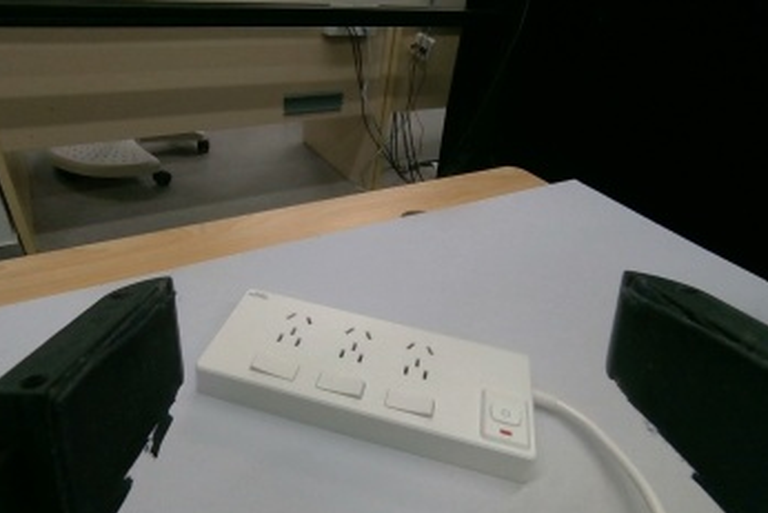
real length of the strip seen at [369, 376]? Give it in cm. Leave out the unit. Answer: 21.1
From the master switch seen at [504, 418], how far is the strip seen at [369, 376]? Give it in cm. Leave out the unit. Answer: 8.6
